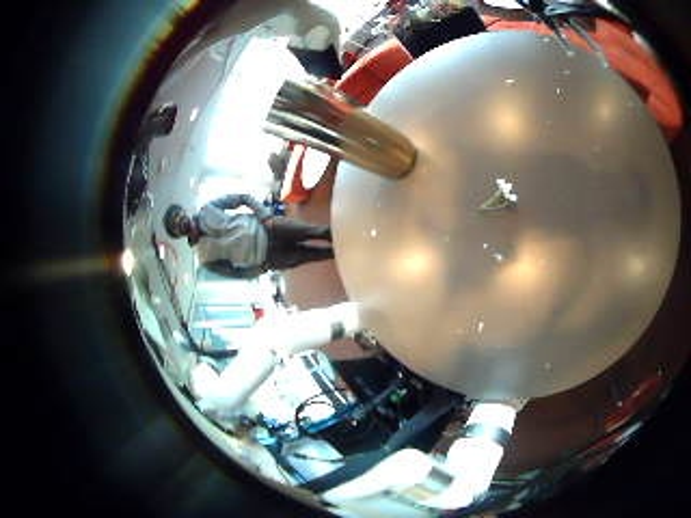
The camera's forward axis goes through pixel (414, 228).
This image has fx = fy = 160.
Which has the lower depth value, the spot at <549, 240> or the spot at <506, 98>? Answer in JSON. -> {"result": "spot at <549, 240>"}
Which has the lower depth value, the spot at <292, 132> or the spot at <309, 344>? Answer in JSON. -> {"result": "spot at <292, 132>"}
Which has the lower depth value, the spot at <417, 128> or the spot at <346, 260>? Answer in JSON. -> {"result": "spot at <417, 128>"}
